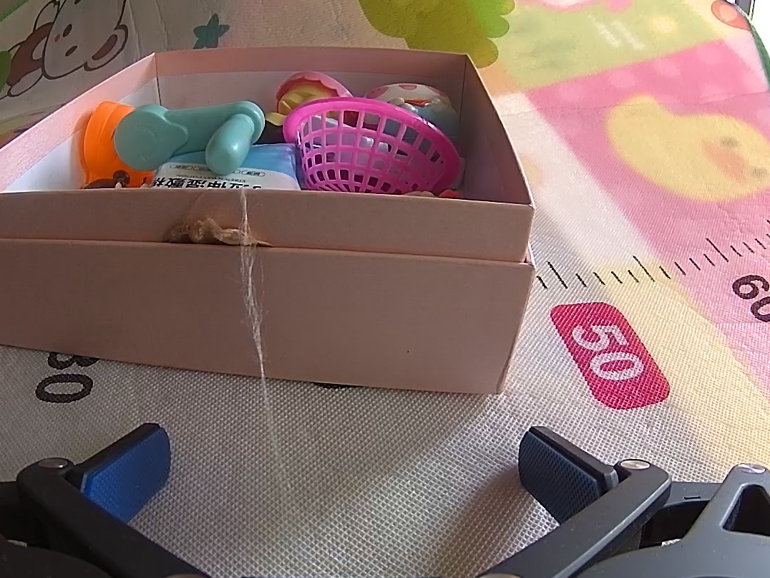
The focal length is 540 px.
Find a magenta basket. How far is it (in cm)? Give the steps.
Location: (373, 147)
Opposite edges: (286, 142), (456, 148)
Apparent size = √((456 - 286)² + (148 - 142)²) = 170 px
Physical size ≈ 7.2 cm
Depth = focal length · physical size / apparent size = 540 · 7.2 / 170 = 22.9 cm
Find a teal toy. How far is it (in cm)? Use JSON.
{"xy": [187, 132], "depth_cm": 22.3}
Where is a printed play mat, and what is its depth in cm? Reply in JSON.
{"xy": [659, 165], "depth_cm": 28.6}
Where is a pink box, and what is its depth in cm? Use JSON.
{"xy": [251, 294], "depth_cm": 15.4}
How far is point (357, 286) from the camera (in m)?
0.149
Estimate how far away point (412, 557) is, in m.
0.128
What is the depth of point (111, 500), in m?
0.092
